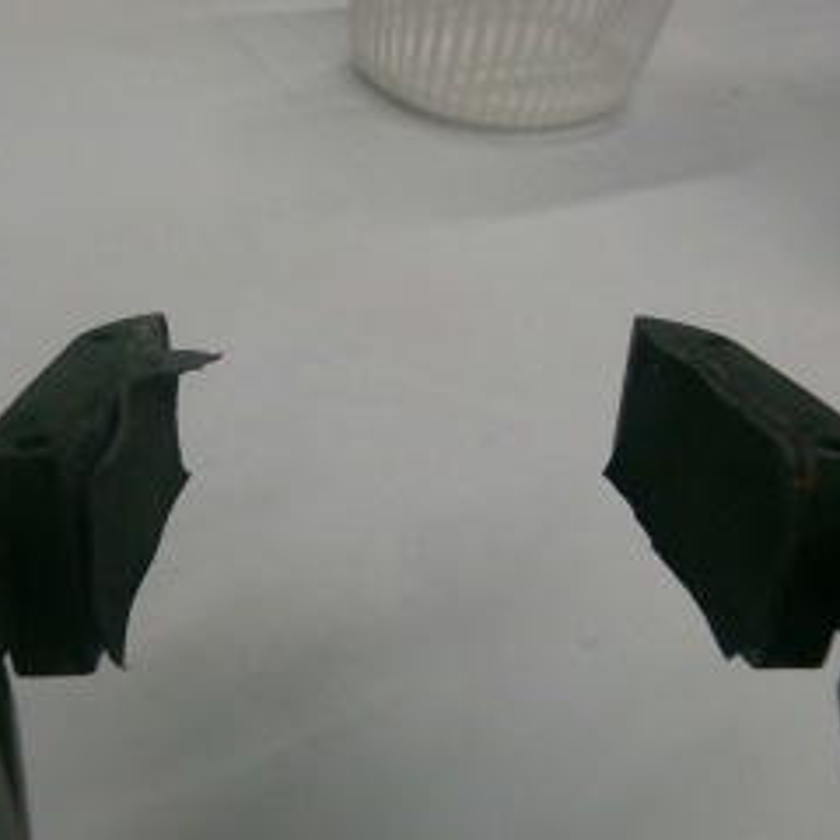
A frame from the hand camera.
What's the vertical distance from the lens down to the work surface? The camera is 5.5 in above the work surface.
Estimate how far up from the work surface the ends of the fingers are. The fingertips are 2.5 in off the work surface.
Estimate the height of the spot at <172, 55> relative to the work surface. Relative to the work surface, the height of the spot at <172, 55> is 0.0 in.
